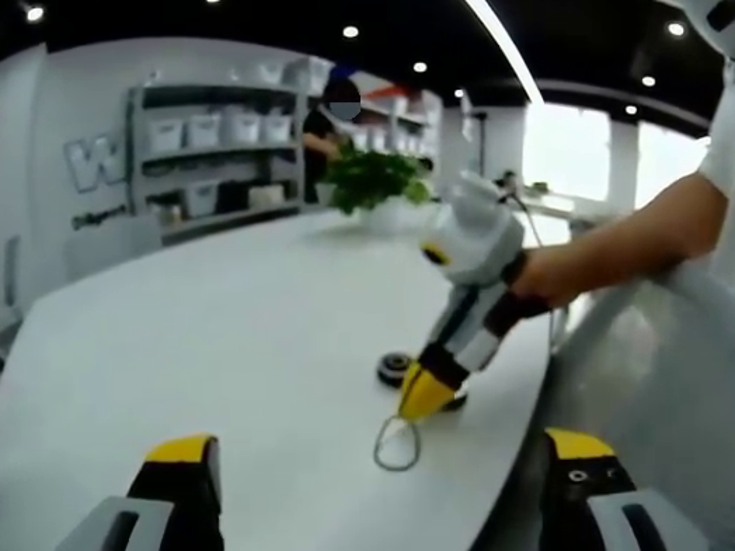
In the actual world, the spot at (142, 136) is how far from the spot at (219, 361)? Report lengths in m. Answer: approximately 2.15m
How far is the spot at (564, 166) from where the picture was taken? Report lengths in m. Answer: approximately 3.88m
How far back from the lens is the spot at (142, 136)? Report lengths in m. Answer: approximately 1.50m
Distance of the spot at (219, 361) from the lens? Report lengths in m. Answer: approximately 0.33m
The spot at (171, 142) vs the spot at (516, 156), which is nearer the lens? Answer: the spot at (171, 142)
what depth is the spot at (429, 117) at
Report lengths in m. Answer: approximately 4.26m
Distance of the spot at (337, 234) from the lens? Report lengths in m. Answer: approximately 0.99m
